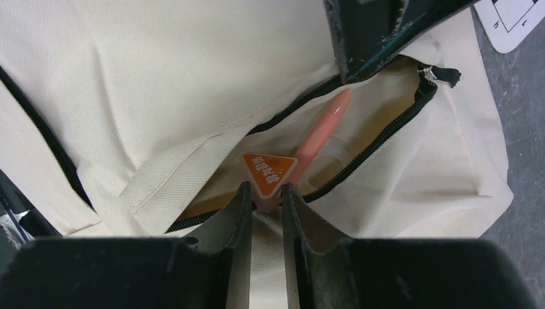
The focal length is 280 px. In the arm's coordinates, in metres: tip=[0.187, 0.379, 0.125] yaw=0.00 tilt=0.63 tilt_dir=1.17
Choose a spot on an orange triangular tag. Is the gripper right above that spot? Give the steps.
Orange triangular tag: pixel (268, 172)
Spot straight below the gripper: (268, 186)
Offset right in the image ≈ 0.003 m
Offset up in the image ≈ 0.005 m
Image right, in the arm's axes = (cos(yaw), sin(yaw)) = (cos(0.00), sin(0.00)) = (1.000, 0.000)
Image up, in the arm's axes = (-sin(yaw), cos(yaw)) = (0.000, 1.000)
Move = offset right × image right + offset up × image up = 0.003 × (1.000, 0.000) + 0.005 × (0.000, 1.000) = (0.003, 0.005) m
New position = tip + move = (0.187, 0.379) + (0.003, 0.005) = (0.190, 0.384) m
Length of the move = √(0.003² + 0.005²) = 0.006 m
Lined up (within 0.02 m)? 0.006 < 0.02, so yes
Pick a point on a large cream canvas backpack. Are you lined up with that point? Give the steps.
Large cream canvas backpack: pixel (160, 77)
Spot straight below the gripper: (268, 186)
Offset right in the image ≈ -0.051 m
Offset up in the image ≈ 0.055 m
Image right, in the arm's axes = (cos(yaw), sin(yaw)) = (cos(0.00), sin(0.00)) = (1.000, 0.000)
Image up, in the arm's axes = (-sin(yaw), cos(yaw)) = (0.000, 1.000)
Move = offset right × image right + offset up × image up = -0.051 × (1.000, 0.000) + 0.055 × (0.000, 1.000) = (-0.051, 0.055) m
New position = tip + move = (0.187, 0.379) + (-0.051, 0.055) = (0.136, 0.434) m
Length of the move = √((-0.051)² + 0.055²) = 0.075 m
Lined up (within 0.02 m)? 0.075 ≥ 0.02, so no
